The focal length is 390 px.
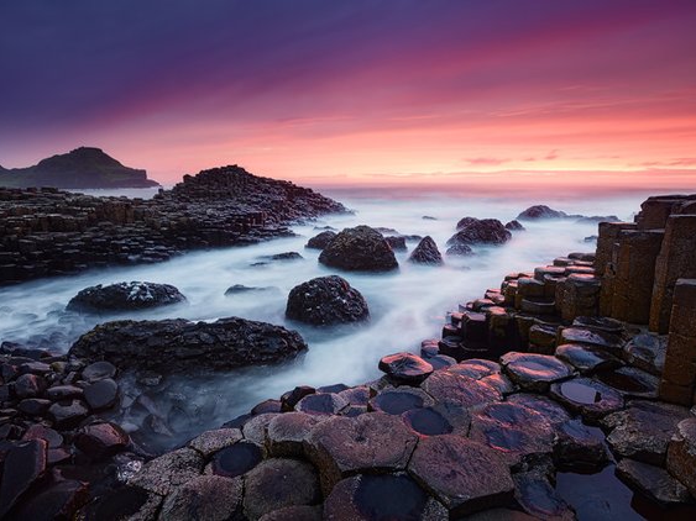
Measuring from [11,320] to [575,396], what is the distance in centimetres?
1201

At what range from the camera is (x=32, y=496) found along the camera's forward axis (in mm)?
3508

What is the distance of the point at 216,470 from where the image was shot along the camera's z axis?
3.06 m

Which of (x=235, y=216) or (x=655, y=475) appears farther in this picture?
(x=235, y=216)

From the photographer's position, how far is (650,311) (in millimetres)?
4771

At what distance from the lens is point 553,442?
304 cm

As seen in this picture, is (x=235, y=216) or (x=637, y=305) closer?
(x=637, y=305)

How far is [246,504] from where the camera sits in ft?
8.52

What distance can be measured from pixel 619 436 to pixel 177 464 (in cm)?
358

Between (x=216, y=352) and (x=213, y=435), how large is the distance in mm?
3330

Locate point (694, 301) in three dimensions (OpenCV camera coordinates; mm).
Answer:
(2879, 344, 3212)

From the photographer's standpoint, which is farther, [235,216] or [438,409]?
[235,216]

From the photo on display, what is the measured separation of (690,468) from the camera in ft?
8.44

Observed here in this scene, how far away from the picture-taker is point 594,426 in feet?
11.2

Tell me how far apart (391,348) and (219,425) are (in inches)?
152

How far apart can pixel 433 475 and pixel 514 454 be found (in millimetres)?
776

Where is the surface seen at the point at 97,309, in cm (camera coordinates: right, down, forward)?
(-594, 115, 929)

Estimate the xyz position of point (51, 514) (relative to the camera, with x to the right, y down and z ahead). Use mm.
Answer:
(-2487, 2129, 3298)

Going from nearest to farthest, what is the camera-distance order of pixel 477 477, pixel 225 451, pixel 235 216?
pixel 477 477 < pixel 225 451 < pixel 235 216

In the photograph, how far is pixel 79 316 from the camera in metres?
9.12

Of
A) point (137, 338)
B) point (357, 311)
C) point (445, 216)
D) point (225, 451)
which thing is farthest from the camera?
point (445, 216)

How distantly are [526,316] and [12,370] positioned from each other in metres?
7.72

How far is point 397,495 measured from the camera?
7.88 ft
